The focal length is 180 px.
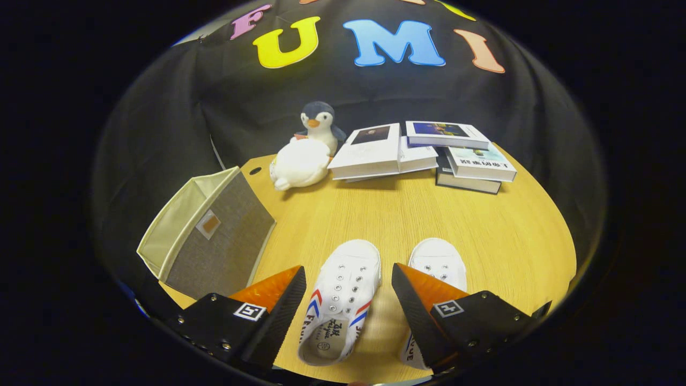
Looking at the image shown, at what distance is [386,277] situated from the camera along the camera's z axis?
0.803ft

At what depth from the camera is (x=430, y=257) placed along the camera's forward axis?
0.21 m

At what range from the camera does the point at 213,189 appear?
0.992 ft

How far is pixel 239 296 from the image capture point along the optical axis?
7.9 centimetres

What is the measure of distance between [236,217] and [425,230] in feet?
1.11

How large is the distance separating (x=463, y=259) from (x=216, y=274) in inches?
15.91

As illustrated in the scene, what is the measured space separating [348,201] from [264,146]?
67.3 cm

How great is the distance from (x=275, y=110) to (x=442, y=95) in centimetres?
70.6

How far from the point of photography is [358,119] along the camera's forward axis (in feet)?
2.13

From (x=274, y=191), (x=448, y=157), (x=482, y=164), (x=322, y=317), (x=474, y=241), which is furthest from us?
(x=274, y=191)

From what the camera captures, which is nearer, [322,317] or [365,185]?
[322,317]

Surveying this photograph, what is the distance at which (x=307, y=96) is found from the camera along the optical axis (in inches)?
23.41

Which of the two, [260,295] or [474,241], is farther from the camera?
[474,241]

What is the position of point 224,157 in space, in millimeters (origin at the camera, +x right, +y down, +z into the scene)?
(-778, -302, 877)

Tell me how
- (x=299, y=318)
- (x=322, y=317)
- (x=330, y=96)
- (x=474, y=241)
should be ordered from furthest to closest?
(x=330, y=96)
(x=474, y=241)
(x=299, y=318)
(x=322, y=317)

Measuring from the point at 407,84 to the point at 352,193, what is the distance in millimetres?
523

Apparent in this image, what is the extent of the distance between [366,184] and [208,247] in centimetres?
37.1

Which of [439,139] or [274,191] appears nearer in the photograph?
[439,139]

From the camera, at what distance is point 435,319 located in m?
0.06

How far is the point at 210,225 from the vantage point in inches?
8.03

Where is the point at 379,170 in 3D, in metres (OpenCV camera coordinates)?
(0.067, -0.073, 0.370)

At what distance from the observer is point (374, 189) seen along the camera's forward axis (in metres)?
0.41

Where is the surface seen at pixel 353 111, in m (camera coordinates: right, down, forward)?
(0.023, -0.407, 0.623)
